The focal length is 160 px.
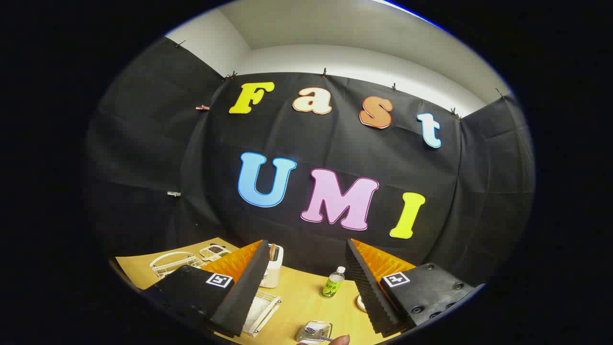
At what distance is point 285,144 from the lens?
846 millimetres

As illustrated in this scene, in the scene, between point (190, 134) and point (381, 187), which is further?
point (190, 134)

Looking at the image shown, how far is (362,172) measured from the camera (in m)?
0.785

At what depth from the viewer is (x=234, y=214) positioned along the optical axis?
0.837m

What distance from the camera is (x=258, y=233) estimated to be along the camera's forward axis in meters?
0.806

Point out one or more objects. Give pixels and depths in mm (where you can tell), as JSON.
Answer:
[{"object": "small wire basket", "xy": [314, 332]}, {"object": "dish rack", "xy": [261, 311]}, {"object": "small bottle", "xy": [332, 283], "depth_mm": 456}, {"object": "white container", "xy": [273, 268], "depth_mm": 466}, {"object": "small tray", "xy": [213, 250], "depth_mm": 614}, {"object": "wooden table", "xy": [301, 292], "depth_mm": 498}]

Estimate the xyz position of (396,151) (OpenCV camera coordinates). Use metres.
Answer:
(0.483, -0.174, 0.774)

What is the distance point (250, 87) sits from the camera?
3.062 feet

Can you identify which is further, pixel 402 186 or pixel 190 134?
pixel 190 134

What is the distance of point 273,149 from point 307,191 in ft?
1.078

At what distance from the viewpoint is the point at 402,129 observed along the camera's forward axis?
78.1cm

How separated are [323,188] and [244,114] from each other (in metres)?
0.749

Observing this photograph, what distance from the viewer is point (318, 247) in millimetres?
758

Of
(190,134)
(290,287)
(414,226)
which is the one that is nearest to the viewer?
(290,287)

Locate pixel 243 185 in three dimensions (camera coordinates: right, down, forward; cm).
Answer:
(-38.5, 4.6, 84.1)

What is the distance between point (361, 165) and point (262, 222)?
0.638 metres

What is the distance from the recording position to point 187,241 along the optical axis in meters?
0.784

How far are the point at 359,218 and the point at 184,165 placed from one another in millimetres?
1183
